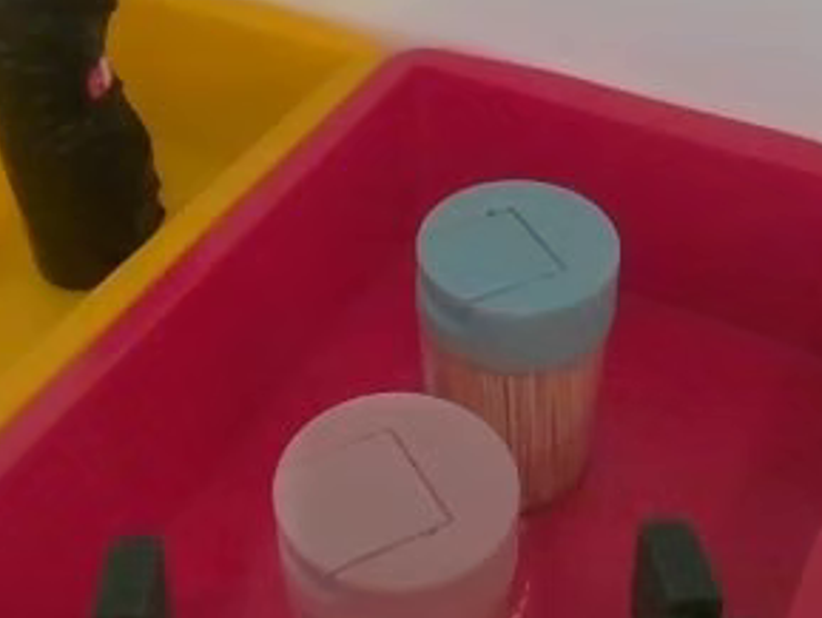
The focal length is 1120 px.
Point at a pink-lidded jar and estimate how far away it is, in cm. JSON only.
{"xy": [393, 491], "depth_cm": 23.1}
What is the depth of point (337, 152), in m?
0.35
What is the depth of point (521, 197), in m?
0.30
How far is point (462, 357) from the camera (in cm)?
28.2
